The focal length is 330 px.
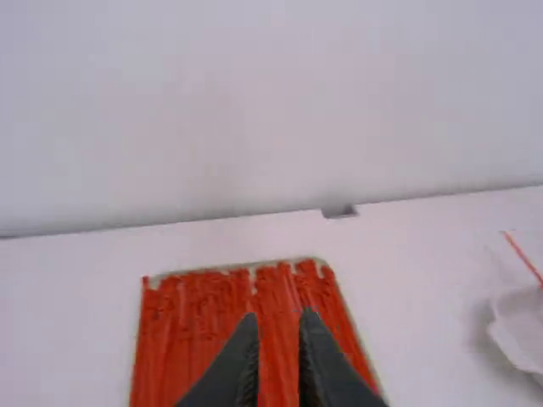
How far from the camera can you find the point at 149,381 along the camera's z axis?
34.7 centimetres

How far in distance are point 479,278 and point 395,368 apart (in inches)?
8.56

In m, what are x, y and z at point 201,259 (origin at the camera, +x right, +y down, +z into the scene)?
(-0.116, 0.080, 0.498)

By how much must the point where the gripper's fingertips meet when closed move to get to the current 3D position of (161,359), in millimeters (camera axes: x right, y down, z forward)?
(-131, 136, 270)

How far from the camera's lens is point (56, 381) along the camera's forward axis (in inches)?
13.72

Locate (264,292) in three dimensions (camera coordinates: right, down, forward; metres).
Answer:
(-0.020, 0.115, 0.448)

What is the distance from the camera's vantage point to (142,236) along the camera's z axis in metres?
0.53

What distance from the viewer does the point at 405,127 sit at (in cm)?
57.6

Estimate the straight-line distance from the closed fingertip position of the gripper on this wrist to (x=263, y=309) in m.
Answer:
0.35

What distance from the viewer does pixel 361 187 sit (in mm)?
632

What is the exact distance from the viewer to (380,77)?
1.680 ft

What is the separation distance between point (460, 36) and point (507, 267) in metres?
0.37

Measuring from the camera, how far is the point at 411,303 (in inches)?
17.88

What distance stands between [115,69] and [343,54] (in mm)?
311

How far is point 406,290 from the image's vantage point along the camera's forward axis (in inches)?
18.60

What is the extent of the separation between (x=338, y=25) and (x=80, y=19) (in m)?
0.32

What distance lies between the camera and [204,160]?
0.53m

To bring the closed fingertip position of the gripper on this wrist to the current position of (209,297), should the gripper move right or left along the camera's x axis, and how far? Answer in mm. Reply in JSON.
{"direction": "left", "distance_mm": 92}

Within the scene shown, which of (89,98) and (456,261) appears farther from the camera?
(456,261)

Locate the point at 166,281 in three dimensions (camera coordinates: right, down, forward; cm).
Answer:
(-15.3, 10.2, 45.2)

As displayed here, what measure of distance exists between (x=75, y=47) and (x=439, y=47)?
0.51 meters

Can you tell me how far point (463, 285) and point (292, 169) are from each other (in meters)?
0.32

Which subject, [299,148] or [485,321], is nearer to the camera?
[485,321]

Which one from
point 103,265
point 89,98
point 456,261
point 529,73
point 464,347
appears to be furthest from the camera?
point 529,73

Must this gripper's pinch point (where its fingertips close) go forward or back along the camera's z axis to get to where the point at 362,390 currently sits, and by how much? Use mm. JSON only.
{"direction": "back", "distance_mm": 39}

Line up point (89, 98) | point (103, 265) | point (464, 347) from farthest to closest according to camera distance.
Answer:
1. point (103, 265)
2. point (89, 98)
3. point (464, 347)
